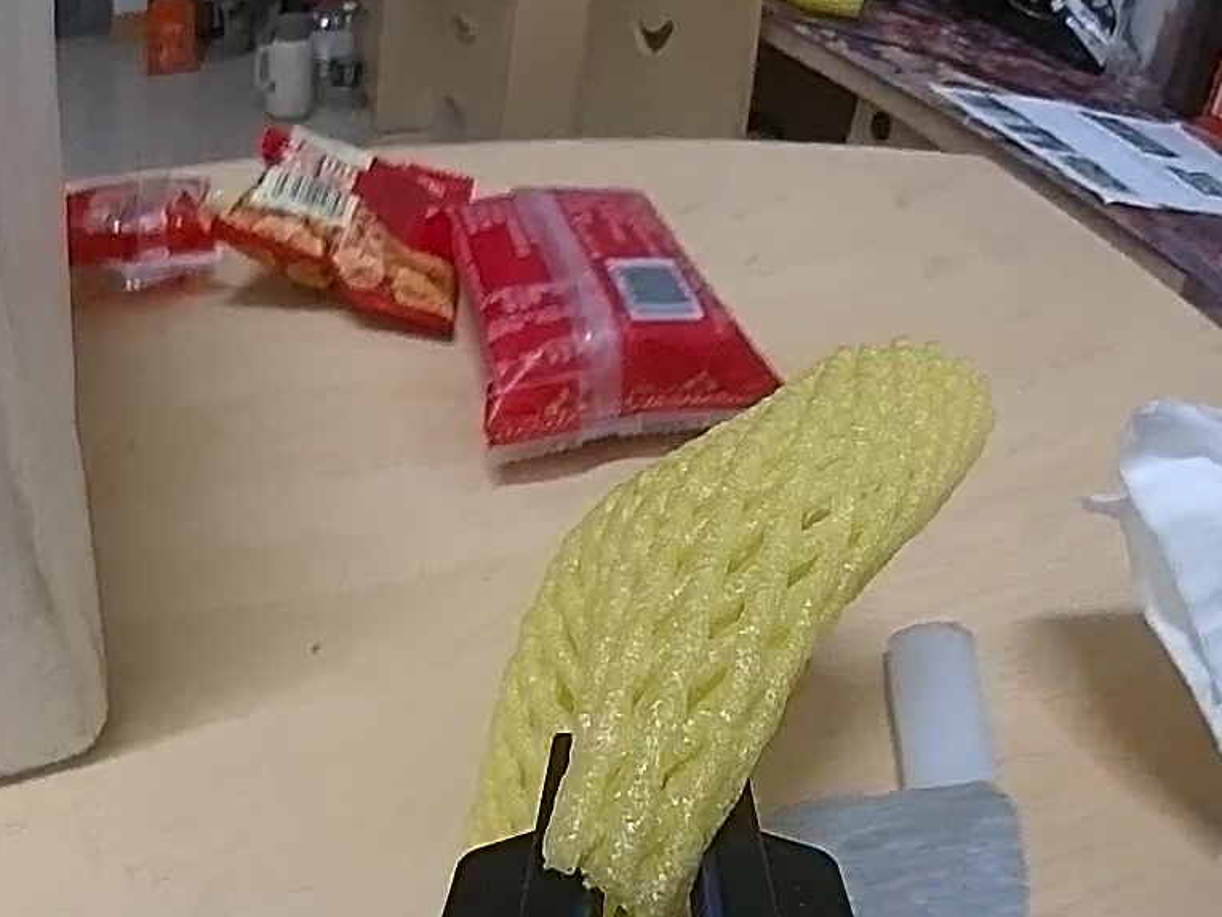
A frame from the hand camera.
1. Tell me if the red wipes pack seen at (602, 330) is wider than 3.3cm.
yes
